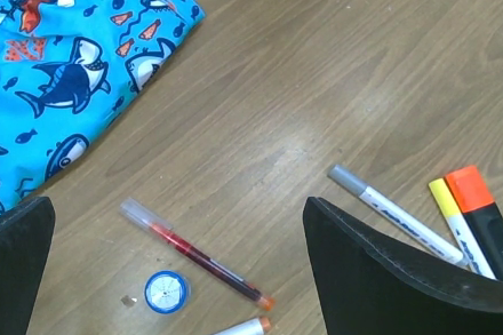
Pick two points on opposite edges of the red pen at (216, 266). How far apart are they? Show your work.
Physical size ≈ 14.1 cm
Edges: (123, 204), (273, 304)
Size in the image = √((273 − 123)² + (304 − 204)²) = 180 px
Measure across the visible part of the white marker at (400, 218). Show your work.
Physical size ≈ 12.1 cm
Edges: (331, 168), (463, 263)
Size in the image = √((463 − 331)² + (263 − 168)²) = 163 px
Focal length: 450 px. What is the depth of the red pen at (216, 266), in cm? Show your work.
Depth = focal length × physical size / size in the image = 450 × 14.1 / 180 = 35.2 cm
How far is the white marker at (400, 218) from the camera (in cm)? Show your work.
Depth = focal length × physical size / size in the image = 450 × 12.1 / 163 = 33.4 cm
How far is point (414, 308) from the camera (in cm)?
7.6
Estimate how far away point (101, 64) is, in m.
0.360
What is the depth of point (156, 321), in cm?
34.6
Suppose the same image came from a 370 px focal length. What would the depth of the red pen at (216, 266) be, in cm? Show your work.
Depth = focal length × physical size / size in the image = 370 × 14.1 / 180 = 29.0 cm
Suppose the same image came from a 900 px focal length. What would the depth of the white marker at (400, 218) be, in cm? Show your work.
Depth = focal length × physical size / size in the image = 900 × 12.1 / 163 = 66.8 cm
